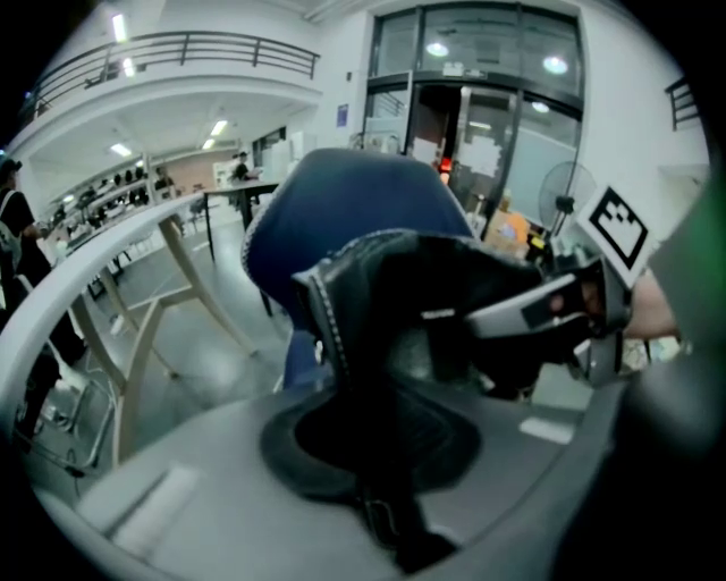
In the real scene, point (263, 228) and point (250, 360) are separated by 821 millimetres, point to point.
The 3D distance between point (483, 150) and point (239, 222) comes to 4215 millimetres.
From the viewpoint of this photo, point (263, 228) is 243 millimetres away.
The depth of point (370, 176) is 275 millimetres.
Relative to the camera, point (236, 336) sits at a depth of 666 millimetres.
